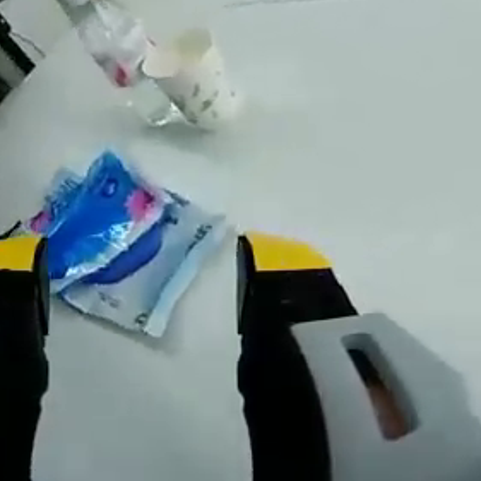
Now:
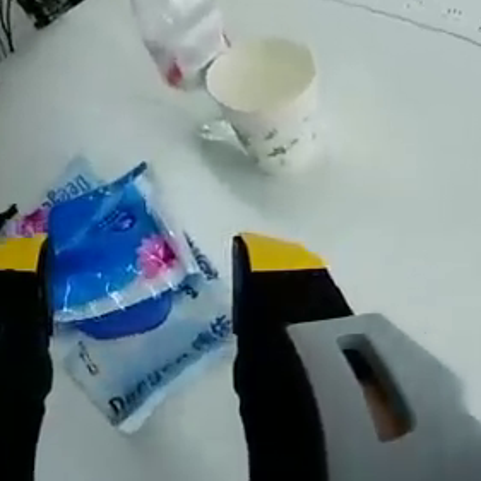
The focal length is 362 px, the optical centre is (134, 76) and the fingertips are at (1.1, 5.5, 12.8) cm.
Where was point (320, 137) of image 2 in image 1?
[240, 95]
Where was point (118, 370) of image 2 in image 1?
[136, 296]
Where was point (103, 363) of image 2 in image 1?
[122, 297]
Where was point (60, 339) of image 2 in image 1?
[82, 296]
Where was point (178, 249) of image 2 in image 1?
[155, 192]
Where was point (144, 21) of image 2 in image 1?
[89, 40]
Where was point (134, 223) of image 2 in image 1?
[117, 186]
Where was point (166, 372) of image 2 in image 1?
[172, 275]
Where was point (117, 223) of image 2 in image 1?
[104, 186]
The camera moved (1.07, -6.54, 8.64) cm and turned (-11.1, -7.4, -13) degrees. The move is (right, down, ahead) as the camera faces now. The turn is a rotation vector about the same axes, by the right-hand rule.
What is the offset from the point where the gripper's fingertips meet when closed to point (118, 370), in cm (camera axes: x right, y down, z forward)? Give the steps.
Match in image 1: (136, 296)
Lens distortion: too large to triangulate
Depth ≈ 16.4 cm
Right of the camera ≈ -0.9 cm
Down from the camera ≈ 17.7 cm
Offset = (right, down, depth) - fingertips = (-0.9, 17.7, 16.4) - (1.1, 5.5, 12.8) = (-2.0, 12.2, 3.6) cm
Between the fingers? no
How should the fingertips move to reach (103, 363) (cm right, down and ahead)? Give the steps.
Match in image 1: (122, 297)
Lens distortion: too large to triangulate
Depth ≈ 17.2 cm
Right of the camera ≈ -1.9 cm
Down from the camera ≈ 17.9 cm
Offset = (right, down, depth) - fingertips = (-1.9, 17.9, 17.2) - (1.1, 5.5, 12.8) = (-3.0, 12.4, 4.4) cm
Between the fingers? no
